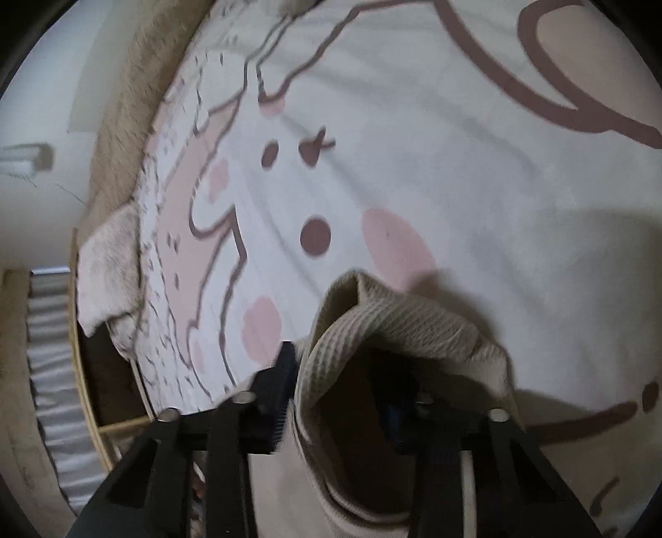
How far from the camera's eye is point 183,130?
0.331 metres

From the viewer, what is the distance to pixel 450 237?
0.093 metres

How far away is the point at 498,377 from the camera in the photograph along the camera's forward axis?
7.8 cm

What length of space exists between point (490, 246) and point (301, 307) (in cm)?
11.1

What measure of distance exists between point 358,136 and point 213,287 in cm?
20.1

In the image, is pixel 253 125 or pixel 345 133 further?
pixel 253 125

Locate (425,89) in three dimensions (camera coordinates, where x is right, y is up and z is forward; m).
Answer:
(0.043, 0.091, 0.089)

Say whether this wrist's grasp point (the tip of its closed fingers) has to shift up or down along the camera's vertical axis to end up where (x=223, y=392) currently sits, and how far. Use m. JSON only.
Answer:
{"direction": "down", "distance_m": 0.087}

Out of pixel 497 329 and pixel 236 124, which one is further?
pixel 236 124

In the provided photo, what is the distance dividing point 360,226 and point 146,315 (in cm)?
74.5

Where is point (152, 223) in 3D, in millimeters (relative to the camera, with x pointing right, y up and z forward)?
(-416, 139, 469)

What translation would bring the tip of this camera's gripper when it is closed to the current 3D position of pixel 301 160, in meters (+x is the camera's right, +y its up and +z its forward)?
(-0.021, 0.113, 0.016)

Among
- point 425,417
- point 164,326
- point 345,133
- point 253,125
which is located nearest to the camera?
point 425,417

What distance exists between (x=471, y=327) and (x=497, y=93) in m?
0.099

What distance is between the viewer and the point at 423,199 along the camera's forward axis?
0.324 ft

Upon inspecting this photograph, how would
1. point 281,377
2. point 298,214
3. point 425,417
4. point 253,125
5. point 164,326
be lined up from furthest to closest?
1. point 164,326
2. point 253,125
3. point 298,214
4. point 281,377
5. point 425,417

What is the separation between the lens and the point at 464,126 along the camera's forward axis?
8.1cm

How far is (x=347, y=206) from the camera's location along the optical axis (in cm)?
12.5

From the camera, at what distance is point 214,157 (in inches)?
9.20

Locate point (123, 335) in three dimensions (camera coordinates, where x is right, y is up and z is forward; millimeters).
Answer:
(-788, -196, 699)

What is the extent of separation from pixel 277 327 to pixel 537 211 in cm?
16.3

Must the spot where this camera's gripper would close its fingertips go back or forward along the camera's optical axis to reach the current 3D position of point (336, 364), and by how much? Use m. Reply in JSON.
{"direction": "back", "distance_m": 0.055}

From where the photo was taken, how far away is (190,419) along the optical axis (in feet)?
0.222

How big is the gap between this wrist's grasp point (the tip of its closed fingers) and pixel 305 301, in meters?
0.038

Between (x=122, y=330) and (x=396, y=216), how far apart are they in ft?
3.312

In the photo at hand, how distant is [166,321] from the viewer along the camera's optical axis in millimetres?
418

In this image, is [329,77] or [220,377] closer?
[329,77]
